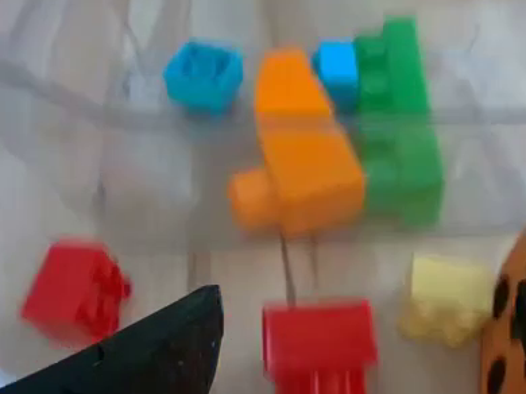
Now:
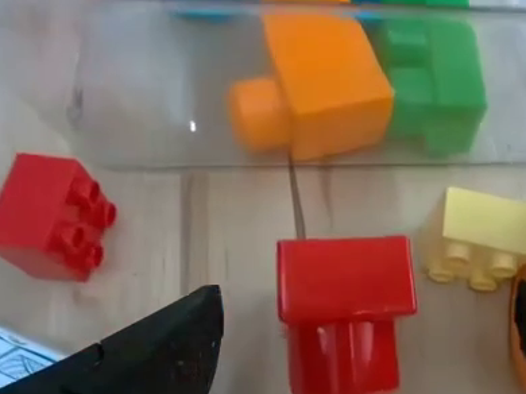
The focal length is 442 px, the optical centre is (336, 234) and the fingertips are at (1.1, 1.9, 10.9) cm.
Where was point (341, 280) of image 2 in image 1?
[315, 337]
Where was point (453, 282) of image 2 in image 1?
[425, 339]
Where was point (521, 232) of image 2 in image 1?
[479, 293]
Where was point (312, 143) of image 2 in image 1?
[299, 220]
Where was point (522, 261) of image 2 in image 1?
[483, 318]
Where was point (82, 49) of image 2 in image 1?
[105, 150]
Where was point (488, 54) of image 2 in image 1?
[445, 144]
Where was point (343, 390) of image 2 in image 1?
out of view
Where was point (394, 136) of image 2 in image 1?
[369, 212]
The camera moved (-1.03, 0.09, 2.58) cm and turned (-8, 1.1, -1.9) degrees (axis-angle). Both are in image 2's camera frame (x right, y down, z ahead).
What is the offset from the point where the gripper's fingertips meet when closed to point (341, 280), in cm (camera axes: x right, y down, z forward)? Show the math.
Same point in image 1: (315, 337)
Lens distortion: small
With the camera's turn undone = (315, 337) rotated by (8, -1.1, 1.9) degrees = (305, 273)
Parallax in x = 305 - 341 = -36 px
Pixels from centre = 305 - 336 = -31 px
Depth = (focal length * move right - pixels from centre * move ahead) / parallax = (442 * (-1.03) - (-31) * 2.58) / (-36) = (-455.26 - (-79.98)) / (-36) = -375.28 / (-36) = 10.4 cm
Right of the camera = (x - centre x) * depth / focal length = (341 - 336) * 10.4 / 442 = 0.1 cm
Down from the camera = (y - centre y) * depth / focal length = (280 - 234) * 10.4 / 442 = 1.1 cm
From the fingertips = (right, down, depth) - fingertips = (0.1, 1.1, 10.4) - (1.1, 1.9, 10.9) = (-1.0, -0.8, -0.5) cm
Between the fingers? yes
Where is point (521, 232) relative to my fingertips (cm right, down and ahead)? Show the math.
Same point in image 1: (479, 293)
Lens distortion: small
With the camera's turn undone = (479, 293) rotated by (8, -1.1, 1.9) degrees = (467, 235)
Parallax in x = 467 - 521 = -54 px
Pixels from centre = 467 - 336 = 131 px
Depth = (focal length * move right - pixels from centre * move ahead) / parallax = (442 * (-1.03) - 131 * 2.58) / (-54) = (-455.26 - 337.98) / (-54) = -793.24 / (-54) = 14.7 cm
Right of the camera = (x - centre x) * depth / focal length = (521 - 336) * 14.7 / 442 = 6.2 cm
Down from the camera = (y - centre y) * depth / focal length = (232 - 234) * 14.7 / 442 = -0.1 cm
From the fingertips = (right, down, depth) - fingertips = (6.2, -0.1, 14.7) - (1.1, 1.9, 10.9) = (5.1, -2.0, 3.8) cm
Between the fingers? no
